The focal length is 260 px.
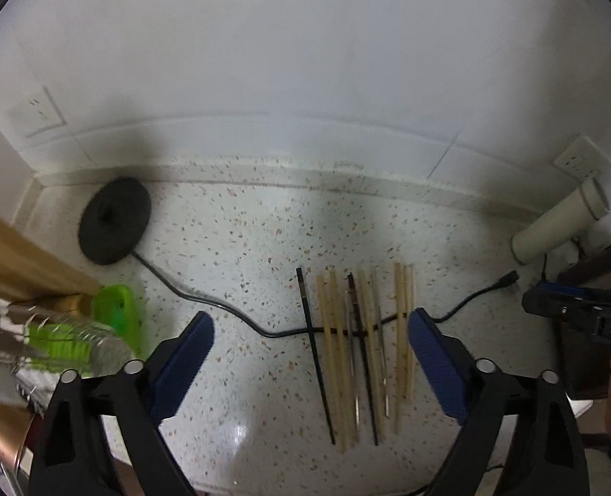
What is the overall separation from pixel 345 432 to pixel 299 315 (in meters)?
0.17

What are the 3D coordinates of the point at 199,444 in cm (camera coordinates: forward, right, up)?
(24.8, -14.0, -25.6)

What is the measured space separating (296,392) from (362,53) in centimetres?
38.8

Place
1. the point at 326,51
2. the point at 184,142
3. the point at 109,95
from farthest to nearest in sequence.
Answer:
the point at 184,142 → the point at 109,95 → the point at 326,51

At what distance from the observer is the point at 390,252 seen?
36.9 centimetres

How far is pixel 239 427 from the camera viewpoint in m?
0.26

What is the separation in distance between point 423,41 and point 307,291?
1.069ft

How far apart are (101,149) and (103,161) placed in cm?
3.3

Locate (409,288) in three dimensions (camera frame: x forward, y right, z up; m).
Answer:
(0.348, 0.149, -0.057)

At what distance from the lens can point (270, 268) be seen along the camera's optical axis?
1.143 feet

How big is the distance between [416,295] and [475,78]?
29.6 centimetres

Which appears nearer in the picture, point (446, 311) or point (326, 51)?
point (326, 51)

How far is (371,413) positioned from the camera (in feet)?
0.92

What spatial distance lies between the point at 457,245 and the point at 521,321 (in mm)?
194

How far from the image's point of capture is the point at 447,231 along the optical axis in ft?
1.27

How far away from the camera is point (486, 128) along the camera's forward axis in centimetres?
25.5

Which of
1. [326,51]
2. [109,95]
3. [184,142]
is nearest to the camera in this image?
[326,51]

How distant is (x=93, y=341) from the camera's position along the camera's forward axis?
0.18 metres

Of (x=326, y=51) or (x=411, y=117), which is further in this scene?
(x=411, y=117)

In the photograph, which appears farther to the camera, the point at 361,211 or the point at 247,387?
the point at 361,211

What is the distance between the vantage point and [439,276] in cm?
35.8

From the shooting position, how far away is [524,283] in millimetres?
359

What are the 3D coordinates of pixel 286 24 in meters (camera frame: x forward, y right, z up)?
(0.176, -0.019, 0.209)
